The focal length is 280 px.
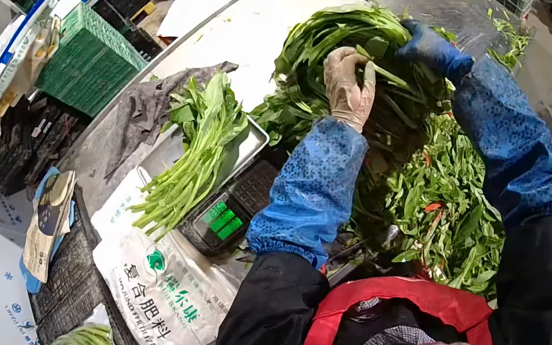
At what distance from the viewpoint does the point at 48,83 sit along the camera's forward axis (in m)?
0.96

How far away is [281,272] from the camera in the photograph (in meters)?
0.34

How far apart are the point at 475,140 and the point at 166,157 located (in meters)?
0.72

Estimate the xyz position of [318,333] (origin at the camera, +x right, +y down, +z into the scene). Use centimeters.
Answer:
(4.9, 15.8, 24.1)

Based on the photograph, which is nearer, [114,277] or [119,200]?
[114,277]

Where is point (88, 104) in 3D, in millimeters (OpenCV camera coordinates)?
(-996, -391, 1220)

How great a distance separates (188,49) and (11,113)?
115.9 centimetres

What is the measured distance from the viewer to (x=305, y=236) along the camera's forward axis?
37.0 centimetres

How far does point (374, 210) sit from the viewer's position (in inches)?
23.61

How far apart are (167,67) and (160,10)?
7.636 ft

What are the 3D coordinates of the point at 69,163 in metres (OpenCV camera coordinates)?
(-0.976, -0.057, 1.057)

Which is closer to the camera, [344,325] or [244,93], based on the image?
[344,325]

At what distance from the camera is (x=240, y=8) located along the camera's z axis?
3.518 feet

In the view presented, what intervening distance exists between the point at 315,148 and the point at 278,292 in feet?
0.70

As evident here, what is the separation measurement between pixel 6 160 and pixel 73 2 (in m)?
1.07

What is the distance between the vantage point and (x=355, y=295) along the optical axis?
0.894 ft

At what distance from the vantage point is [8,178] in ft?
3.44

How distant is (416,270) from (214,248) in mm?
645

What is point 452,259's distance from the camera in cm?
63.0

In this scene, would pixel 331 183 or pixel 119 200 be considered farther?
pixel 119 200

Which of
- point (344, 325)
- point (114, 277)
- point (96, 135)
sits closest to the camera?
point (344, 325)

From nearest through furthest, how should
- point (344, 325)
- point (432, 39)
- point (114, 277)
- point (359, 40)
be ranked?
1. point (344, 325)
2. point (432, 39)
3. point (359, 40)
4. point (114, 277)

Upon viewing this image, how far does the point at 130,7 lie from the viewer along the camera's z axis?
240.9 centimetres
